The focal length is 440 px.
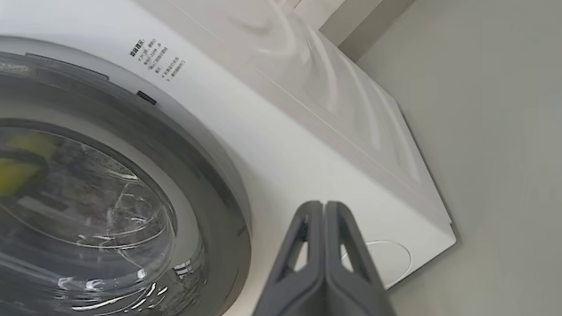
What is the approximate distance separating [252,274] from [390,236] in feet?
0.627

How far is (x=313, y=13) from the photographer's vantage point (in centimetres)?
118.9

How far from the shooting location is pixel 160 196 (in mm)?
484

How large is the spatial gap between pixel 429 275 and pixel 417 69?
0.499 metres

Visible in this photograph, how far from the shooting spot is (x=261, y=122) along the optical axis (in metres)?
0.456

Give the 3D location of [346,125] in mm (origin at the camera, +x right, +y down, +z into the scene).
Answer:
(83, -42, 548)

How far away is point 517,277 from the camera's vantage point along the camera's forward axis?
506 mm

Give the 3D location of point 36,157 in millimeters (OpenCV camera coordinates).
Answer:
(-271, -1, 502)

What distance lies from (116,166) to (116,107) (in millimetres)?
138

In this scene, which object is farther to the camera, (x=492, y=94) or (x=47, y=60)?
(x=492, y=94)

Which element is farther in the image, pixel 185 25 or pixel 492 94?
pixel 492 94

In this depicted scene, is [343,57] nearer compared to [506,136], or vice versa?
[506,136]

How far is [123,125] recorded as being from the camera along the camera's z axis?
16.15 inches

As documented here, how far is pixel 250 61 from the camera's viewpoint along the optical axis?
469 millimetres

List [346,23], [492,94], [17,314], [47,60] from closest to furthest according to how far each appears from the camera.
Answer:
[47,60] → [17,314] → [492,94] → [346,23]

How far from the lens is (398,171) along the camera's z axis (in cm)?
57.2

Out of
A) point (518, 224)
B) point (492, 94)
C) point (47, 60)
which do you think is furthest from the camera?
point (492, 94)

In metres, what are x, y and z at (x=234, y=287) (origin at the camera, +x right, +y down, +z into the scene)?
(-0.056, 0.158, 0.545)

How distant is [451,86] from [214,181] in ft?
1.828

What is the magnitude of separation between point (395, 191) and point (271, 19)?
29.3 centimetres

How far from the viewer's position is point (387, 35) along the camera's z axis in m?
1.169

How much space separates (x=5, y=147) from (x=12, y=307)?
0.260 meters

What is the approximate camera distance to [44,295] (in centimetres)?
62.0
